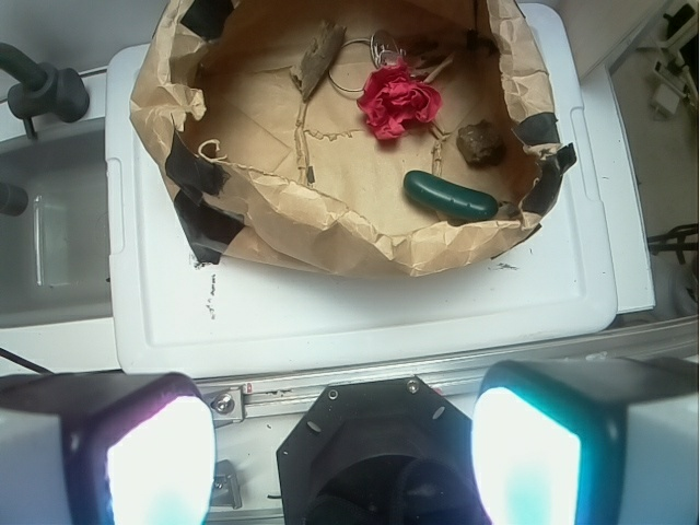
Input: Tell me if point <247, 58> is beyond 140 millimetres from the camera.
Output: yes
